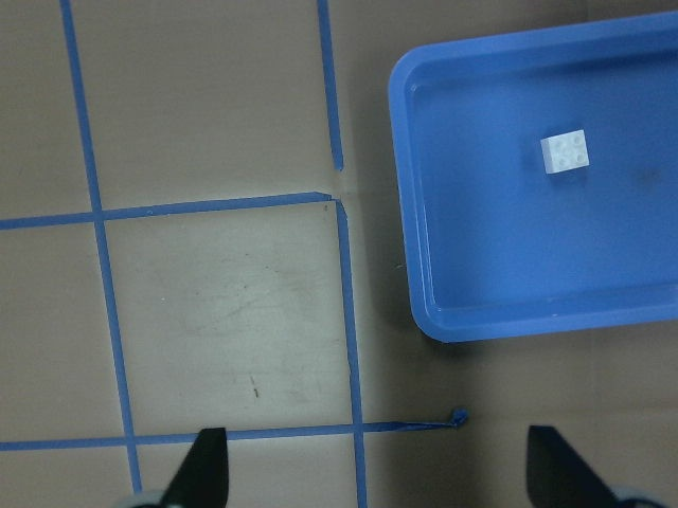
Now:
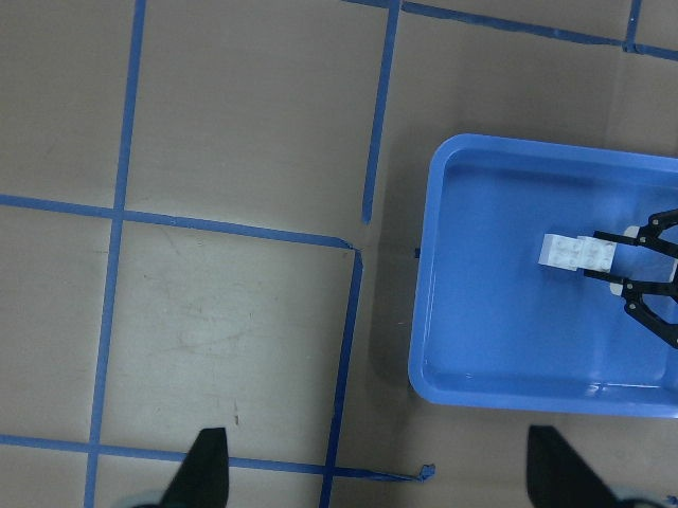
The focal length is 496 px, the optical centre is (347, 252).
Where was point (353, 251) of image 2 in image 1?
[333, 202]
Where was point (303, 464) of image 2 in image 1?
[330, 425]
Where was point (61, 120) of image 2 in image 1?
[24, 136]
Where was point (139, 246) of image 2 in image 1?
[124, 241]
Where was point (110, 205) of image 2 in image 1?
[89, 209]
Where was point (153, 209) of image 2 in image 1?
[128, 202]
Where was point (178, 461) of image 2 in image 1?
hidden
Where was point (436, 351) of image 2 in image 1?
[443, 288]
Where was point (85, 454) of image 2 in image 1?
[123, 447]
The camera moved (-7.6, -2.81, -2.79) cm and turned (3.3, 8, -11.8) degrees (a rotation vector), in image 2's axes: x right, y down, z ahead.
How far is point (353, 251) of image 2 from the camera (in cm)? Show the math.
In image 1: (333, 202)
Lens distortion: small
Corrected for the turn = (333, 202) rotated by (-3.3, -8, 11.8) degrees = (271, 221)
Shift in x = 271 − 353 = -82 px
Pixels from centre = 271 − 347 = -76 px
Depth = (focal length × move right − pixels from centre × move ahead) ÷ shift = (496 × (-7.6) − (-76) × (-2.79)) ÷ (-82) = (-3769.6 − 212.04) ÷ (-82) = -3981.64 ÷ (-82) = 48.6 cm
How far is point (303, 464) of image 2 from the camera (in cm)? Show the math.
In image 1: (330, 425)
Lens distortion: small
Corrected for the turn = (330, 425) rotated by (-3.3, -8, 11.8) degrees = (219, 447)
Shift in x = 219 − 303 = -84 px
Pixels from centre = 219 − 347 = -128 px
Depth = (focal length × move right − pixels from centre × move ahead) ÷ shift = (496 × (-7.6) − (-128) × (-2.79)) ÷ (-84) = (-3769.6 − 357.12) ÷ (-84) = -4126.72 ÷ (-84) = 49.1 cm
